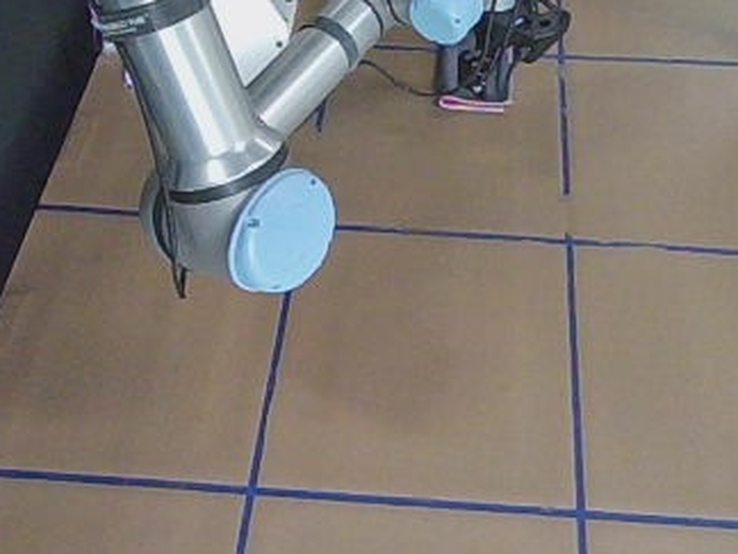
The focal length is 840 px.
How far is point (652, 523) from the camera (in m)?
0.998
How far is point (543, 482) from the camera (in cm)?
102.9
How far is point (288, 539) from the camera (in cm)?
98.7
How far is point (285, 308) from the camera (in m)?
1.168
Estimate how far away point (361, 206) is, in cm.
127.2
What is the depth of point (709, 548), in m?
0.979
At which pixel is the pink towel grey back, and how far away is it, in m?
(484, 106), 1.394 m
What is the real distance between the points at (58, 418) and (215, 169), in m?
0.528
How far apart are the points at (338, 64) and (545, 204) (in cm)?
43.2
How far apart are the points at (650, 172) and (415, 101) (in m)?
0.396
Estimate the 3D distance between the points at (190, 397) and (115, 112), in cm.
54.9
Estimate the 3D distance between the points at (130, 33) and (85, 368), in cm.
59.2
